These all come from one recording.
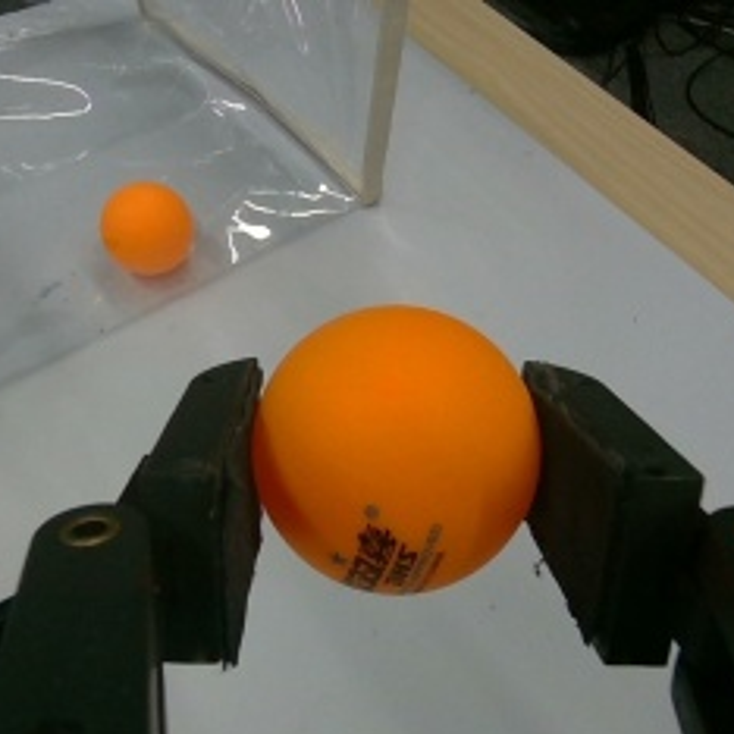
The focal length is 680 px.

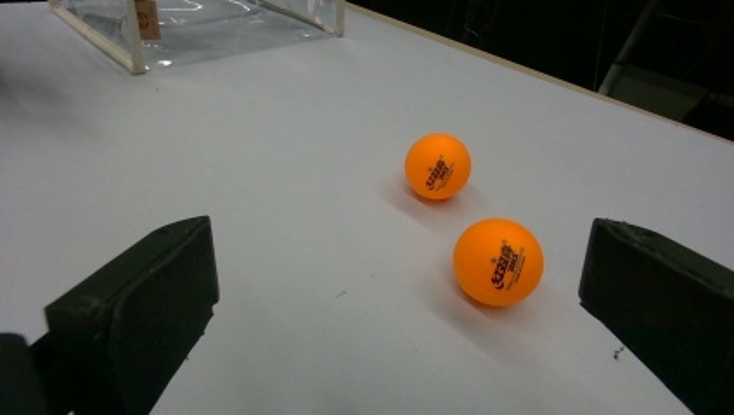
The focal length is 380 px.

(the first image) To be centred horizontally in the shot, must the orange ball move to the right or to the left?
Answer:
right
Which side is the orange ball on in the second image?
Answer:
right
